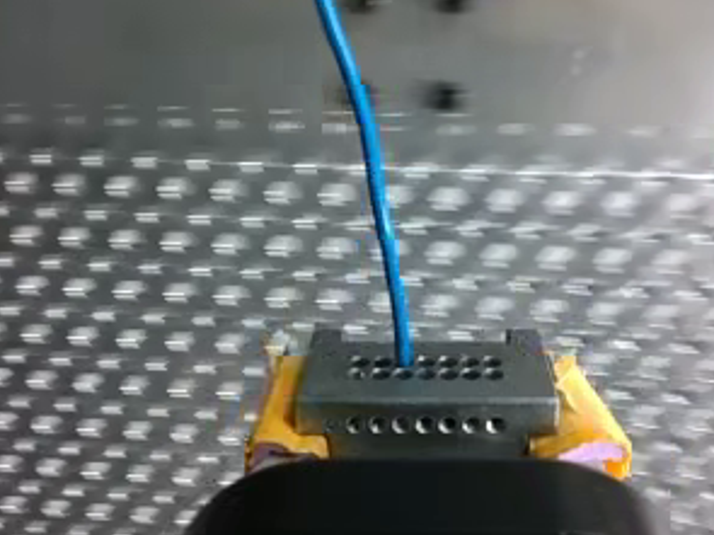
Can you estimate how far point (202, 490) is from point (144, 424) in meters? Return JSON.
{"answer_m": 0.036}
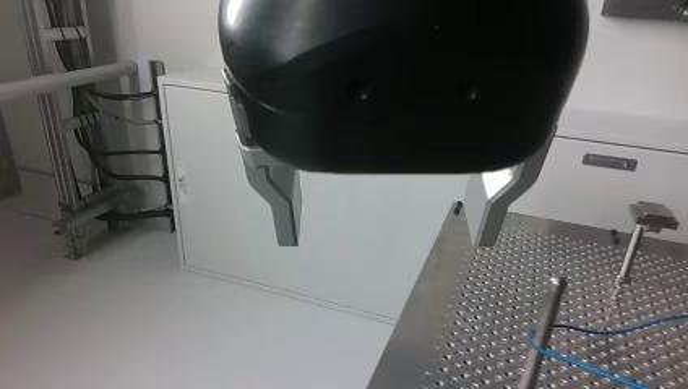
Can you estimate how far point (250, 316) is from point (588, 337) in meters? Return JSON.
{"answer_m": 1.219}
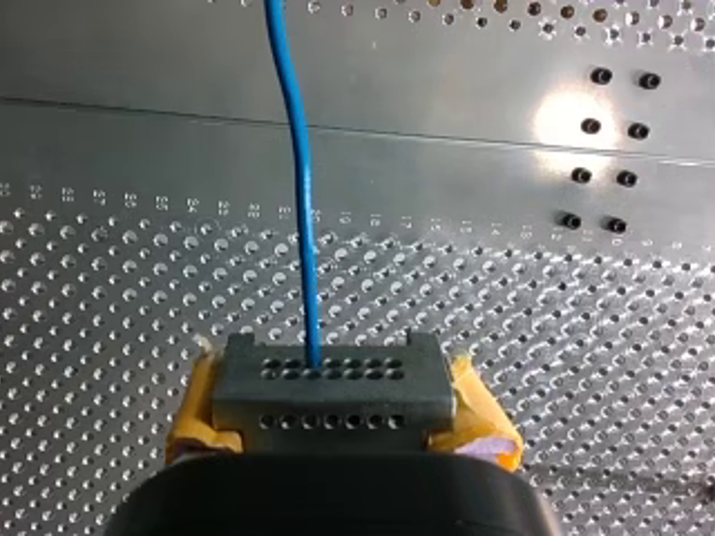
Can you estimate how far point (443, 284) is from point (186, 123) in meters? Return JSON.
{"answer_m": 0.198}
